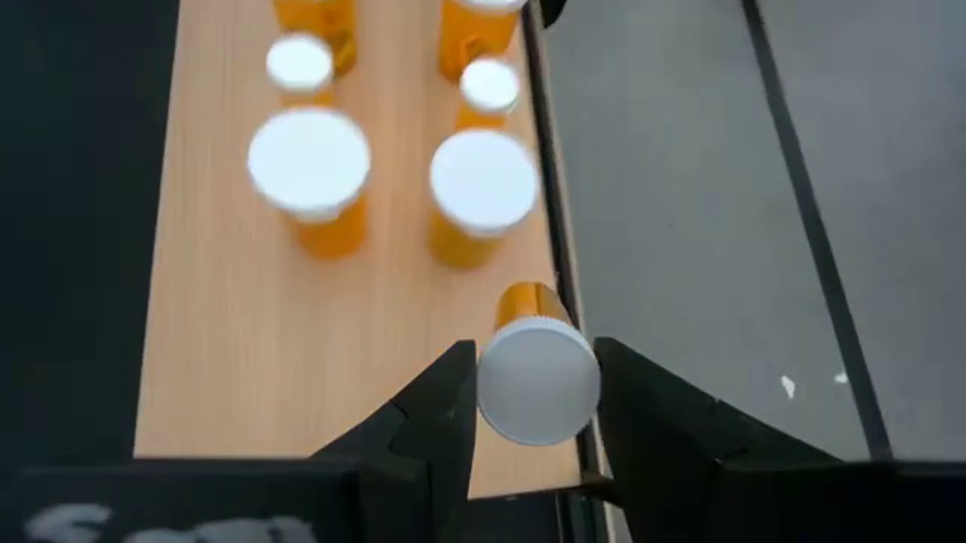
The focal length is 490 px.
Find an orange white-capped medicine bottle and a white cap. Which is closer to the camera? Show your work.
Orange white-capped medicine bottle: pixel (488, 80), depth ~ 21.7 cm
White cap: pixel (310, 148), depth ~ 18.7 cm
Comparison: 18.7 < 21.7
Answer: white cap
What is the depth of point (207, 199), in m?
0.240
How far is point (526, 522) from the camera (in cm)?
26.8
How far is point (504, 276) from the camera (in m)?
0.256
